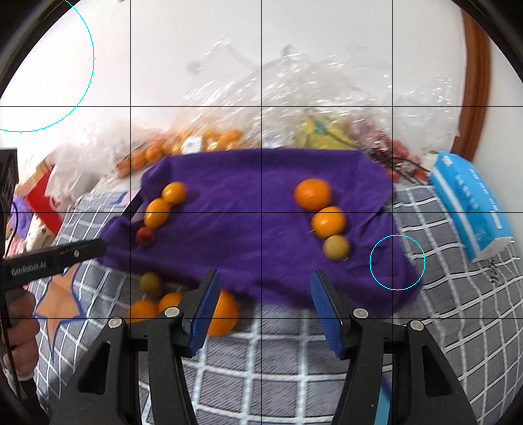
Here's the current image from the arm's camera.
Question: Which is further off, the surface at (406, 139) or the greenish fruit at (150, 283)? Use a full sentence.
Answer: Of the surface at (406, 139) and the greenish fruit at (150, 283), the one farther from the camera is the surface at (406, 139).

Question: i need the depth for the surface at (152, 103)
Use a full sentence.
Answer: From where the picture was taken, the surface at (152, 103) is about 379 millimeters away.

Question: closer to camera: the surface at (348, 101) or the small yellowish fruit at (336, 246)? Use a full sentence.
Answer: In this photo, of the surface at (348, 101) and the small yellowish fruit at (336, 246), the one closer to the camera is the small yellowish fruit at (336, 246).

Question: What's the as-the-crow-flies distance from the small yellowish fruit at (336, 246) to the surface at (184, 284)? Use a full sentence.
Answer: From the small yellowish fruit at (336, 246) to the surface at (184, 284) it is 150 millimeters.

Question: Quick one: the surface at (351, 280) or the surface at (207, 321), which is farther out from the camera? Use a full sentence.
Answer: As for the surface at (207, 321) and the surface at (351, 280), the farther away is the surface at (351, 280).

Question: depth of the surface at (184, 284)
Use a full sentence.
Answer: The z-distance from the camera to the surface at (184, 284) is 180 millimeters.

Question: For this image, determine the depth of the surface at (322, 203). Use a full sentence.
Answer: The surface at (322, 203) has a depth from the camera of 219 millimeters.

